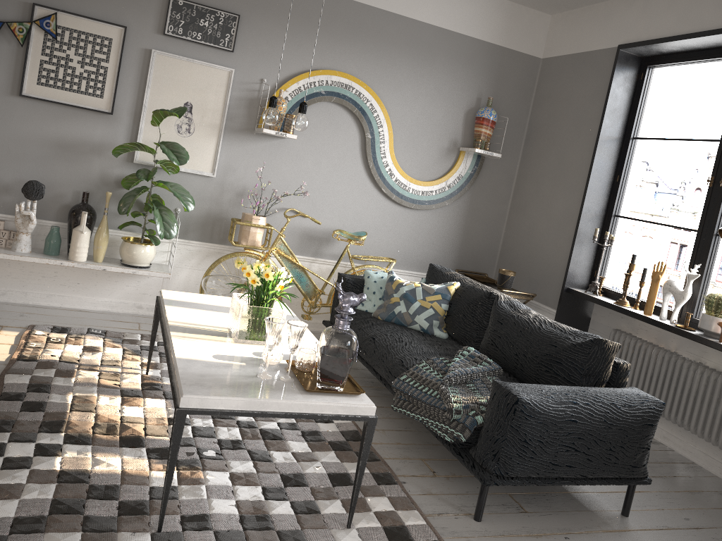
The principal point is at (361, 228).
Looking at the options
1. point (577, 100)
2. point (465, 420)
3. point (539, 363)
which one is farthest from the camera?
point (577, 100)

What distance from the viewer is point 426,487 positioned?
112 inches

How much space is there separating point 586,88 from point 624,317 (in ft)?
5.84

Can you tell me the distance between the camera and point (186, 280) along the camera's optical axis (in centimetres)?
469

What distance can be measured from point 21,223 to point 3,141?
0.57 metres

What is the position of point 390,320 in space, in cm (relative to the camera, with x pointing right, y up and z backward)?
(19, -61, -410)

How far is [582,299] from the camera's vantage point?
4.79 meters

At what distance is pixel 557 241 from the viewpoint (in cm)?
492

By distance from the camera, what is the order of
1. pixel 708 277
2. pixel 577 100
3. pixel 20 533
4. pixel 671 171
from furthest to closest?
pixel 671 171 → pixel 577 100 → pixel 708 277 → pixel 20 533

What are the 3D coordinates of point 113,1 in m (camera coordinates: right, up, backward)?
(-1.68, 1.54, -4.23)

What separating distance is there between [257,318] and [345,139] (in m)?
2.51

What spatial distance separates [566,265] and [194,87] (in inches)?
121

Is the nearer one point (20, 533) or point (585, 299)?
point (20, 533)

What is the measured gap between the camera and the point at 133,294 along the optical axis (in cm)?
457

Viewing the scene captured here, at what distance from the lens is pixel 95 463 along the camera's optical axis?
8.02 ft

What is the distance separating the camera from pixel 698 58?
4.17 meters

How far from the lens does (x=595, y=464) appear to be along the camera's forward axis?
107 inches

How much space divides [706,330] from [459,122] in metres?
2.51

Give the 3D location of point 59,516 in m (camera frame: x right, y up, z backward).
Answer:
(-1.01, -0.96, -2.08)

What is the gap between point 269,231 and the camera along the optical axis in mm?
4854

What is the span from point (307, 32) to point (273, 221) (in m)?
1.47

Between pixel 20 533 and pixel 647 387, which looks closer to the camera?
pixel 20 533

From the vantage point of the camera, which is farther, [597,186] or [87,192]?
[597,186]
